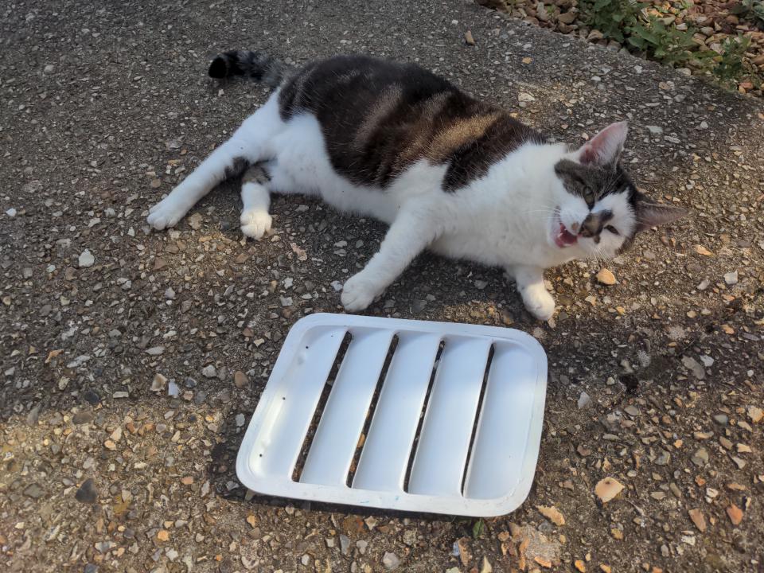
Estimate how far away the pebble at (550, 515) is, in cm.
58.9
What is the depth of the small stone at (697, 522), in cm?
58.4
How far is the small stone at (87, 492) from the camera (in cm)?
59.2
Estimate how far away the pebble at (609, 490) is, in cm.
60.3
